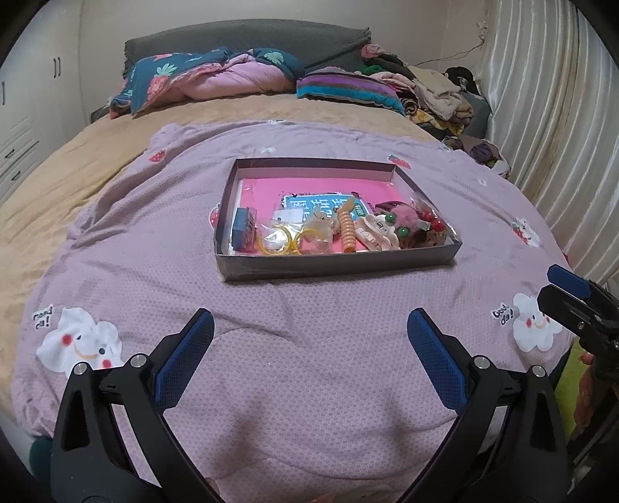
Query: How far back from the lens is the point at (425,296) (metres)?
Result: 0.251 metres
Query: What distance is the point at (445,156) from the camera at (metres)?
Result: 0.630 metres
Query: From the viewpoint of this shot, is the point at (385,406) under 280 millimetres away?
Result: Yes
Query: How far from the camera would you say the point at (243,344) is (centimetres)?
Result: 19.5 centimetres
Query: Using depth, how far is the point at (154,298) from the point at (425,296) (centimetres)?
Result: 30.1 centimetres
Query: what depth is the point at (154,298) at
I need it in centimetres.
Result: 20.8 centimetres
